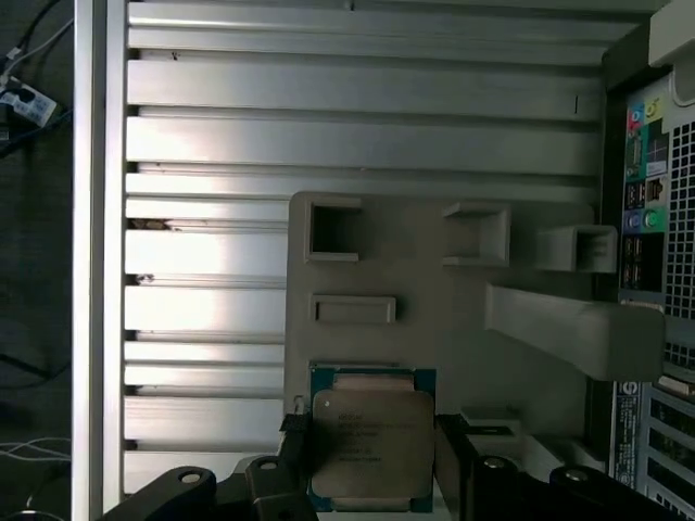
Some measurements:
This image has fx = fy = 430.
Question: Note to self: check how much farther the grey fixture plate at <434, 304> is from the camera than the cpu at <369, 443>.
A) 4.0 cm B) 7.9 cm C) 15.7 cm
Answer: C

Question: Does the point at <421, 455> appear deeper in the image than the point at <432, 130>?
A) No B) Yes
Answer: A

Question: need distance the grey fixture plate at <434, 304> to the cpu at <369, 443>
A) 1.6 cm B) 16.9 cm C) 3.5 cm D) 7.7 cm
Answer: B

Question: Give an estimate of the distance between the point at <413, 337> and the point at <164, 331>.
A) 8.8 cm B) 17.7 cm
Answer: B

